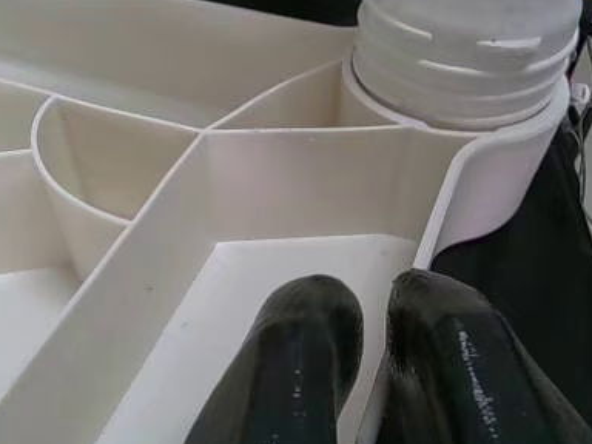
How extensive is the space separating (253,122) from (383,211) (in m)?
0.044

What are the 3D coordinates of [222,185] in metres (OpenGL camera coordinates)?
(-0.020, 0.010, -0.174)

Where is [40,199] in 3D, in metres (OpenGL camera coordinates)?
(-0.067, 0.006, -0.167)

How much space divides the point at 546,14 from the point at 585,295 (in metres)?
0.081

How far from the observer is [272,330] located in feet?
0.252

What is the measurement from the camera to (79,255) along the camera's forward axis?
0.164 meters

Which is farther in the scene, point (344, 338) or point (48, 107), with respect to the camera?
point (48, 107)

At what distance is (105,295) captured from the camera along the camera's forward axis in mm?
132

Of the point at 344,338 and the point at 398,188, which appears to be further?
the point at 398,188

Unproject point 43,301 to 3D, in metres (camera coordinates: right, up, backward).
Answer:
(-0.070, -0.022, -0.174)

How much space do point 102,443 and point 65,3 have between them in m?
0.158

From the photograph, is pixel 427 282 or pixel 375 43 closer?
pixel 427 282

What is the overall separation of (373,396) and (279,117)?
96 millimetres

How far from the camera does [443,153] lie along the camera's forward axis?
16.6 centimetres

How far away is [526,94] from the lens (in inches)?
6.55

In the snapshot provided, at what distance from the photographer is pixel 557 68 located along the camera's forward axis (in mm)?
166

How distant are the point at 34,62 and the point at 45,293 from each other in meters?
0.102

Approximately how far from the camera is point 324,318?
8.2cm

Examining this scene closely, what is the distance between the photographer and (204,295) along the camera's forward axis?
0.167 meters

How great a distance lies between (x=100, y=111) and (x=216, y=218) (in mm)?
68

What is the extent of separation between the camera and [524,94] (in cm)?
16.6
